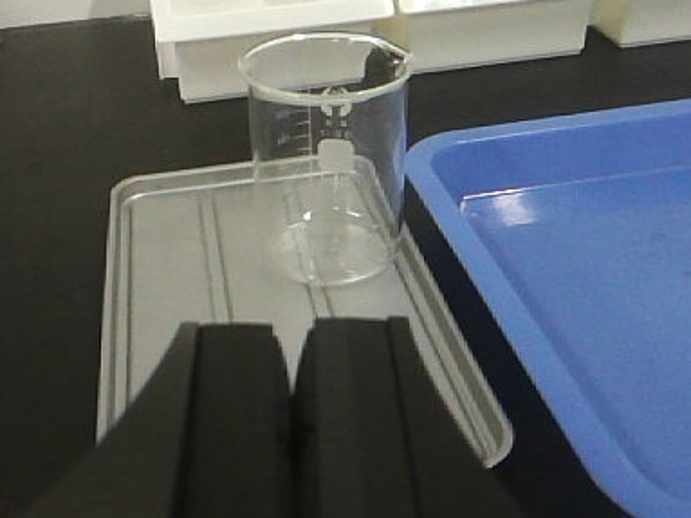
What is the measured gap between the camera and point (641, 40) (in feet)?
2.102

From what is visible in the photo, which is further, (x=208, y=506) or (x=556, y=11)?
(x=556, y=11)

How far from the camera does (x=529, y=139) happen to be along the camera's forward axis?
1.525ft

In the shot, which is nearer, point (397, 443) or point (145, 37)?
point (397, 443)

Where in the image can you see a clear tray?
(159, 313)

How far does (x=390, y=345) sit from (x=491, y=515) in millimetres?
32

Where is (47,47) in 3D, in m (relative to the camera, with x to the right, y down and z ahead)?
(-0.238, -0.168, 0.682)

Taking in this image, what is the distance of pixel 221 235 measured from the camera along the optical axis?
44.6 centimetres

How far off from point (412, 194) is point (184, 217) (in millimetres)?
120

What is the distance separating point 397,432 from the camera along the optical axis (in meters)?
0.094

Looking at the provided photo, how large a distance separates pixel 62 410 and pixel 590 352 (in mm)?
211

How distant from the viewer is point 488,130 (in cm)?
46.7

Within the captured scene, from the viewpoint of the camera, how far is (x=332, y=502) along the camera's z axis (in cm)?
8.2

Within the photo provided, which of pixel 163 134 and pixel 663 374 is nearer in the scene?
pixel 663 374

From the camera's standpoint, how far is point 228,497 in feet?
0.274

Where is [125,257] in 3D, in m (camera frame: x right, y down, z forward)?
(-0.108, -0.001, 0.429)

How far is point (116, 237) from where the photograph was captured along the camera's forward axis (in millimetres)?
441

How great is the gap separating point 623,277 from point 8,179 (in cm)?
34.1

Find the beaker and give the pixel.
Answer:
(322, 156)
